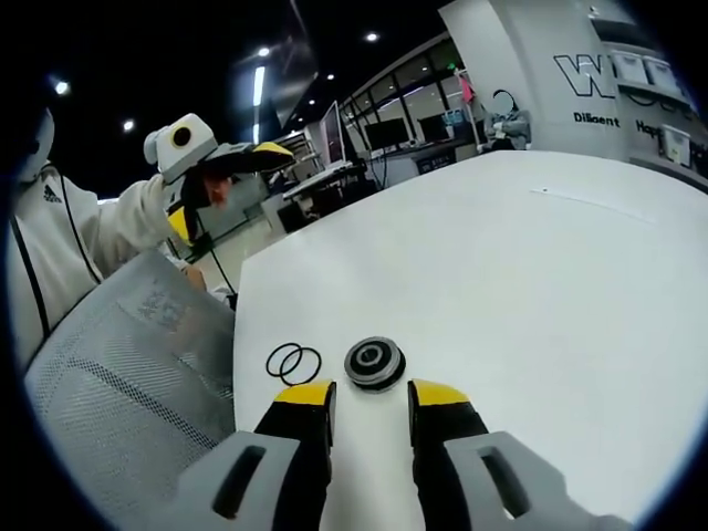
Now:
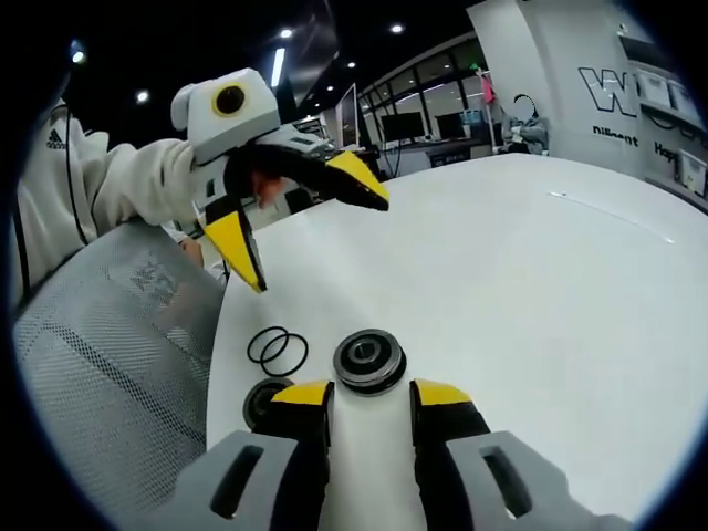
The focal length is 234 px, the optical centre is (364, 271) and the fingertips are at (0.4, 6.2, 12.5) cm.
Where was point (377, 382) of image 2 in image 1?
[381, 380]
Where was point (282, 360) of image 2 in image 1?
[299, 371]
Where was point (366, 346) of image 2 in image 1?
[370, 351]
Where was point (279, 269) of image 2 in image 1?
[281, 288]
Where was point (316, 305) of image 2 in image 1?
[321, 319]
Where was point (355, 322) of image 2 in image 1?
[358, 331]
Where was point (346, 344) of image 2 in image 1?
[354, 351]
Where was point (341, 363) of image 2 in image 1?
[351, 367]
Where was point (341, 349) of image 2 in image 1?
[350, 355]
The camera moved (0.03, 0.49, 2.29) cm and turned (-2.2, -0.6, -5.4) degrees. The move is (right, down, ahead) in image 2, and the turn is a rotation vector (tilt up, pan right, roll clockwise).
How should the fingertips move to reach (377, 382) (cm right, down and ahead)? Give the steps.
Match in image 1: (381, 380)
Lens distortion: too large to triangulate
Depth ~ 11.8 cm
Right of the camera ~ 0.7 cm
Down from the camera ~ 6.1 cm
From the fingertips = (right, down, depth) - fingertips = (0.7, 6.1, 11.8) - (0.4, 6.2, 12.5) = (0.3, -0.1, -0.7) cm
Would the fingertips close on that exact spot? yes
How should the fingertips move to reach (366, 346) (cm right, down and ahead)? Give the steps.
Match in image 1: (370, 351)
Lens distortion: small
With the camera's turn undone = (370, 351) rotated by (2.2, 0.6, 5.4) degrees = (365, 341)
Shift in y = 341 - 346 = -5 px, too small to triangulate
Depth ~ 13.6 cm
Right of the camera = (x - centre x) * depth / focal length = (366 - 364) * 13.6 / 234 = 0.1 cm
Down from the camera = (y - centre y) * depth / focal length = (346 - 271) * 13.6 / 234 = 4.4 cm
From the fingertips = (right, down, depth) - fingertips = (0.1, 4.4, 13.6) - (0.4, 6.2, 12.5) = (-0.3, -1.8, 1.1) cm
Would the fingertips close on that exact spot? maybe
